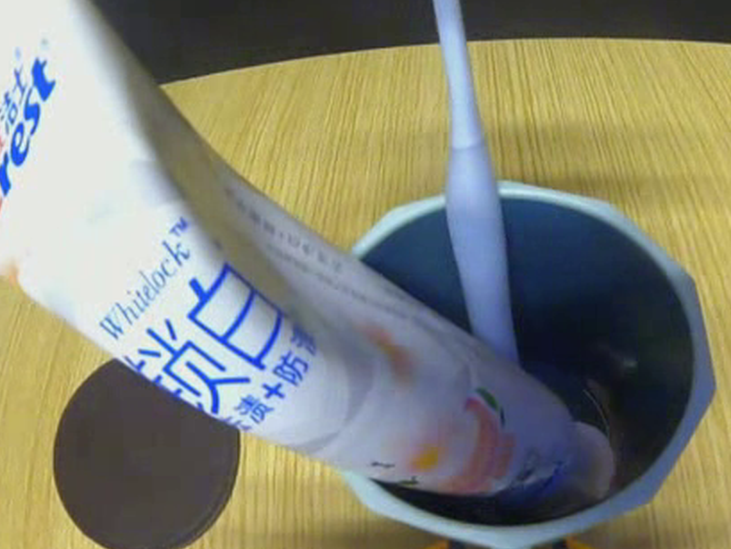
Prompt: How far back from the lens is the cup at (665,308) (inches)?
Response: 3.9 in

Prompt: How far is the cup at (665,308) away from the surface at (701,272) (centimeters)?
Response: 11.7 cm

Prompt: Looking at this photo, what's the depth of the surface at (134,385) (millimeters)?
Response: 219 mm

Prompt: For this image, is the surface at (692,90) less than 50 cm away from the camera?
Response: yes

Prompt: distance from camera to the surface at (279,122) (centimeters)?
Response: 28.3 cm

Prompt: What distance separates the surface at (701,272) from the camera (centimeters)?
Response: 19.2 cm

